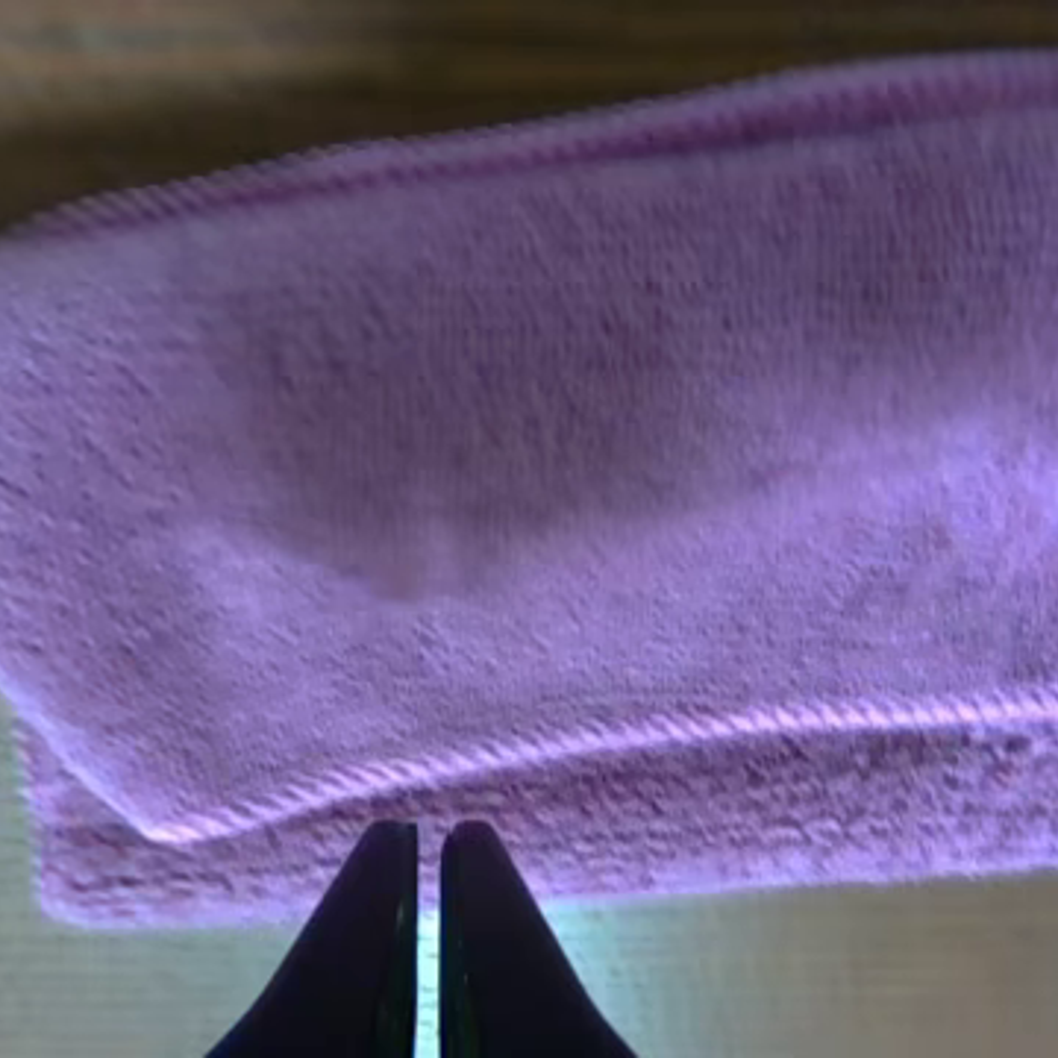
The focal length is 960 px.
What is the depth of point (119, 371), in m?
0.100
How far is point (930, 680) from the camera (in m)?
0.122
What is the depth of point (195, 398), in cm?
10.2
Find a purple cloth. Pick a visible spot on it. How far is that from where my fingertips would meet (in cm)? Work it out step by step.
Where the fingertips would meet: pixel (413, 869), depth ≈ 9.5 cm
Purple cloth: pixel (674, 480), depth ≈ 10.8 cm
Ahead = object depth − fingertip depth = 10.8 − 9.5 = 1.3 cm
Right of the fingertips ≈ 2.9 cm
Down from the fingertips ≈ -3.9 cm
Distance = √(ahead² + right² + down²) = √(1.3² + 2.9² + (-3.9)²) = 5.0 cm
